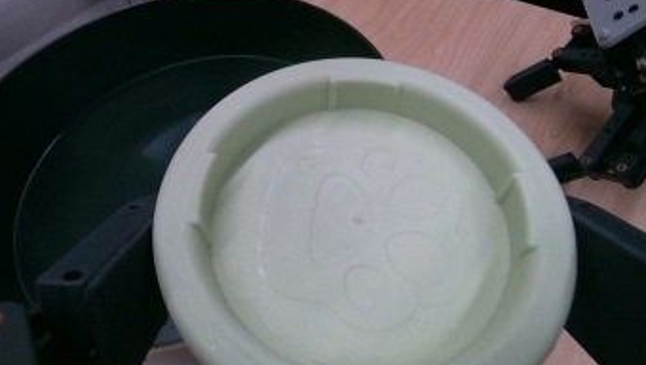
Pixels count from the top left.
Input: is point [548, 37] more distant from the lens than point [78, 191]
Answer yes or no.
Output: yes
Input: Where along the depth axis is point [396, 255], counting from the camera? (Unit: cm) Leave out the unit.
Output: 8.2
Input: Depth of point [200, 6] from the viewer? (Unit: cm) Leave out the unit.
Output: 34.9
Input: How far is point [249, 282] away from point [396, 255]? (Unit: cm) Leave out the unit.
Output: 2.9
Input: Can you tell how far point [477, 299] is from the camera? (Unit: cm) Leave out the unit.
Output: 7.8
